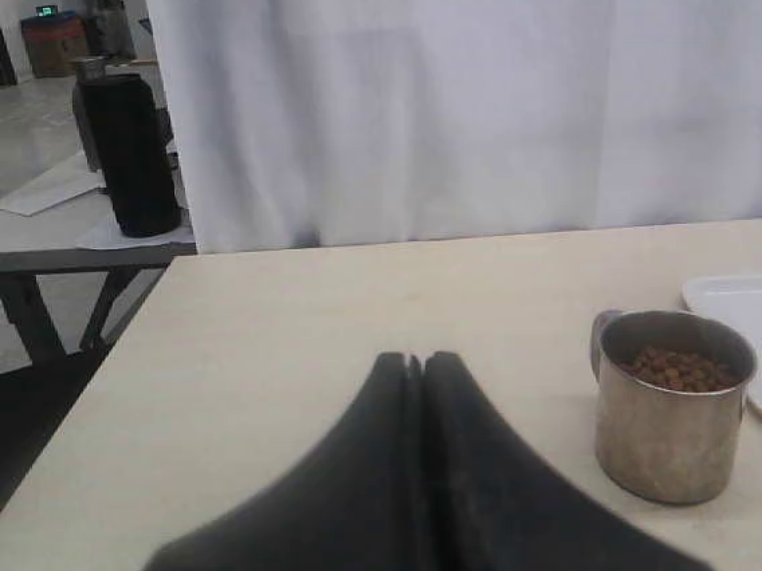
- If a visual-servo error is the black cylinder at (x=128, y=156)'s pixel position minus the mug's, does the x part of that error point right or left? Format: JSON
- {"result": "left"}
- If the wrist camera rolled 180 degrees about its lens axis, on which side of the black cylinder at (x=128, y=156) would the mug appear, right or left? Format: JSON
- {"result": "left"}
